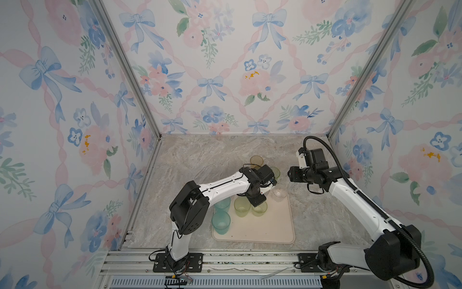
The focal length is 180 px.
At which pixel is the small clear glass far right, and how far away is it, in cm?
(279, 191), 94.7 cm
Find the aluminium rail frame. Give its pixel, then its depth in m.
(221, 270), 0.740 m
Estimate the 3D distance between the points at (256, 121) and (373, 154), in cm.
66.7
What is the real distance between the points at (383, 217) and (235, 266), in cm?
57.7
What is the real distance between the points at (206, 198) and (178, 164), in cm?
66.6
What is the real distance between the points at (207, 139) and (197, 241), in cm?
64.9
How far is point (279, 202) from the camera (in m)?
0.926
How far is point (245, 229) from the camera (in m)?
0.856
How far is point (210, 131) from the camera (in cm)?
126.5
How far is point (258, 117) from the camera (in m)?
1.190
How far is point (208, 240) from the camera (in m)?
0.814
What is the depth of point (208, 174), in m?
1.047
